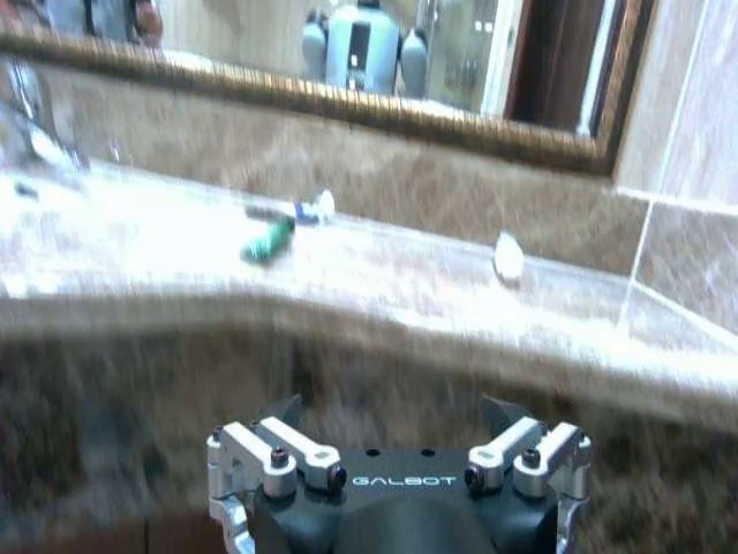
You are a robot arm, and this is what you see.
The spot at 52,124 is how far from the camera (inches)? Format: JSON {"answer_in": 27.0}
What's the distance from my viewpoint to the spot at 35,95 (inches)? Format: JSON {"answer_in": 25.7}
Quick one: depth of the spot at 196,155 (inches)? Format: JSON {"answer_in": 29.0}
Which of the two, the spot at 389,162 or the spot at 341,239, is further from the camera? Format: JSON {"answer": "spot at 389,162"}
Is the spot at 403,259 less than 31 in out from the lens? Format: JSON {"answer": true}
